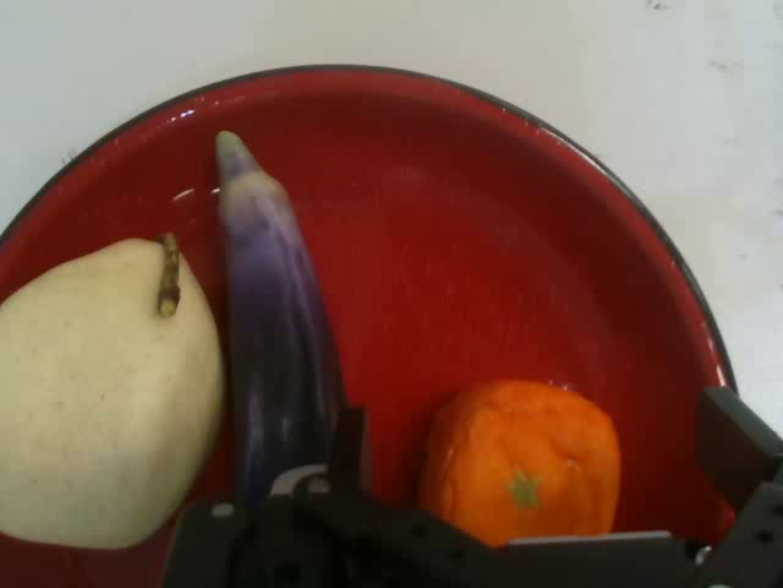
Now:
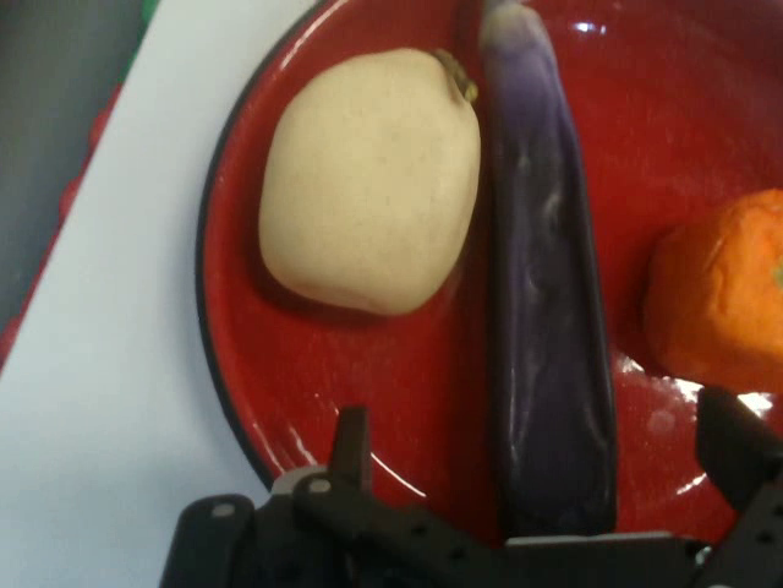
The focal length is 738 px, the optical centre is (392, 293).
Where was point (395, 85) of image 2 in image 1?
[80, 310]
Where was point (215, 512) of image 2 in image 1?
on the gripper
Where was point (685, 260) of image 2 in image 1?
[433, 460]
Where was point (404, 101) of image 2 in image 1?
[87, 329]
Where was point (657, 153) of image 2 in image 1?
[437, 309]
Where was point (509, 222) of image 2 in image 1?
[243, 430]
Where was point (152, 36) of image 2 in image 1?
out of view
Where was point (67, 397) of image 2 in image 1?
out of view
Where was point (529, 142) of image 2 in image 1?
[263, 336]
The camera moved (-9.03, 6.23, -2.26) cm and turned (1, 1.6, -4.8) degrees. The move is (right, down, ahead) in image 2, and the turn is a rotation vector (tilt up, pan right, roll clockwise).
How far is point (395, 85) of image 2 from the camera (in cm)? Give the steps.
Same point in image 1: (80, 310)
Lens distortion: small
With the camera's turn undone = (80, 310) rotated by (-1, -1.6, 4.8) degrees = (54, 296)
Shift in x = 54 - 395 = -341 px
Pixels from centre = 54 - 392 = -338 px
Depth = (focal length × move right - pixels from centre × move ahead) / shift = (738 × (-9.03) - (-338) × (-2.26)) / (-341) = (-6664.14 - 763.88) / (-341) = -7428.02 / (-341) = 21.8 cm
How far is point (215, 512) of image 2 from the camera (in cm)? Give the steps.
Same point in image 1: it moves with the camera, so can't triangulate
Depth ≈ 12.0 cm
